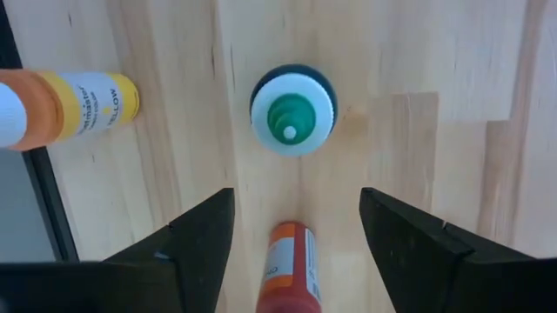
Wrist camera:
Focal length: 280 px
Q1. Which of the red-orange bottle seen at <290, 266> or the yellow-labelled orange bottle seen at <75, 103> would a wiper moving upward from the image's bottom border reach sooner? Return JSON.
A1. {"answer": "the red-orange bottle"}

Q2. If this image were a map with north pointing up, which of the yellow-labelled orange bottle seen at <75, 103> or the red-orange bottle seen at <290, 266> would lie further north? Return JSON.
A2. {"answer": "the yellow-labelled orange bottle"}

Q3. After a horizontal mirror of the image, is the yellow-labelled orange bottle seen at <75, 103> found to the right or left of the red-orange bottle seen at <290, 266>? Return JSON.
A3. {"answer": "right"}

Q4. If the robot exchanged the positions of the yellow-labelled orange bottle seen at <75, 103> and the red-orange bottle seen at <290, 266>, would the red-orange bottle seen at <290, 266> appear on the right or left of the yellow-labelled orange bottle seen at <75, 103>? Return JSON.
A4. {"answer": "left"}

